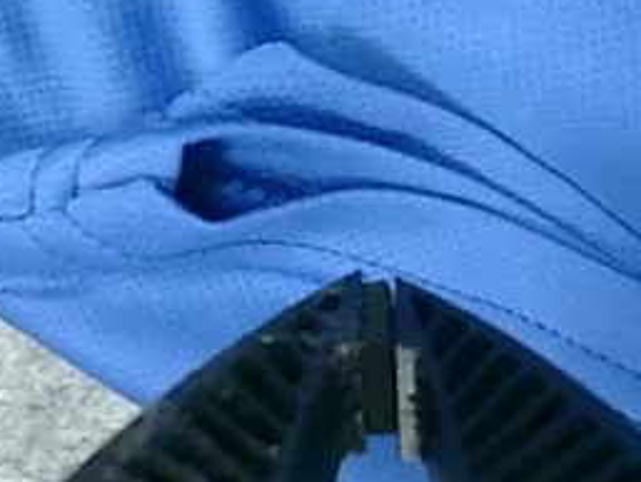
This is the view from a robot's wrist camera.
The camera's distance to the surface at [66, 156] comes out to 173 mm.
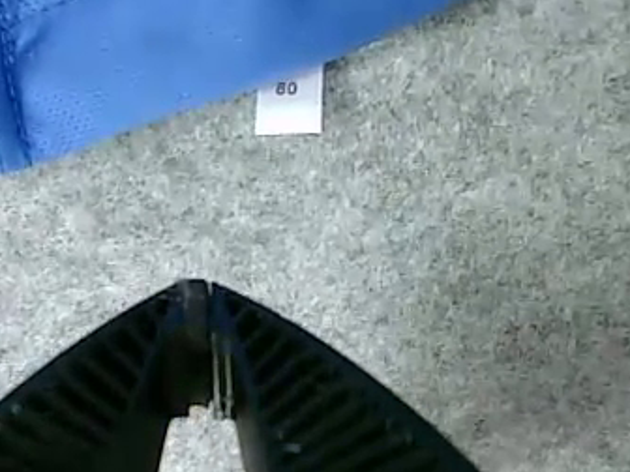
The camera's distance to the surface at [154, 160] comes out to 185 mm.
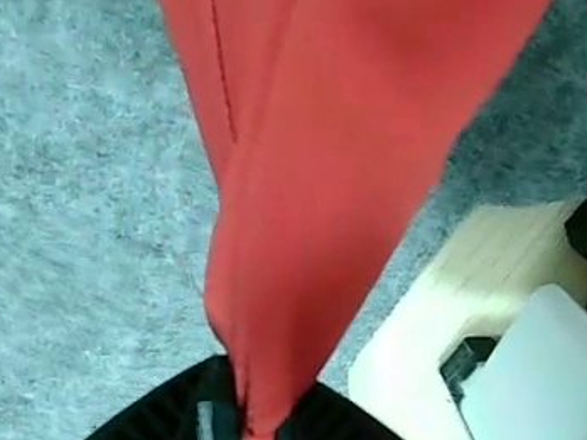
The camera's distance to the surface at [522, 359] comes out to 177 mm.
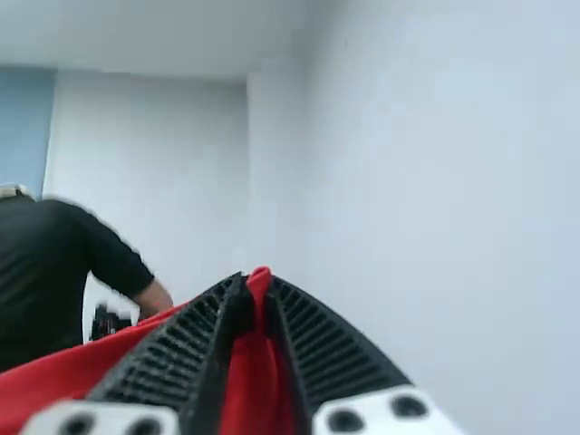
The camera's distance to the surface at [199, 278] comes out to 1775 mm.
